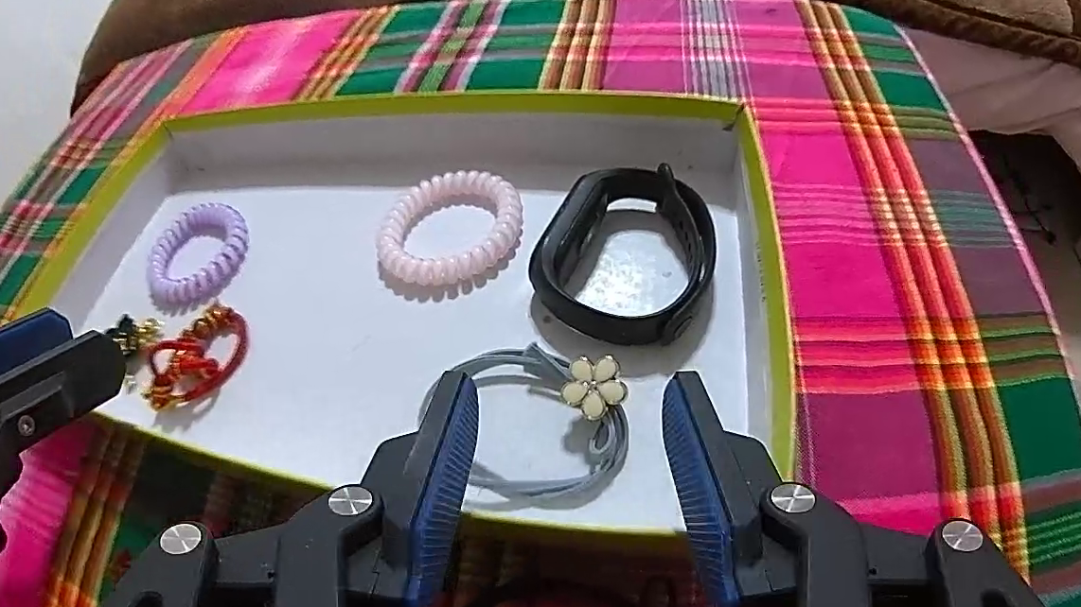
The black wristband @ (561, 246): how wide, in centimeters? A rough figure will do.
5 centimeters.
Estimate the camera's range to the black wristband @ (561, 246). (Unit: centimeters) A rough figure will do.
18 centimeters.
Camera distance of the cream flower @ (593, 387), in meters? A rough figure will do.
0.15 meters.
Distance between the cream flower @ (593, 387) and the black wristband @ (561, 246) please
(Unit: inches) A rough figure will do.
2 inches.
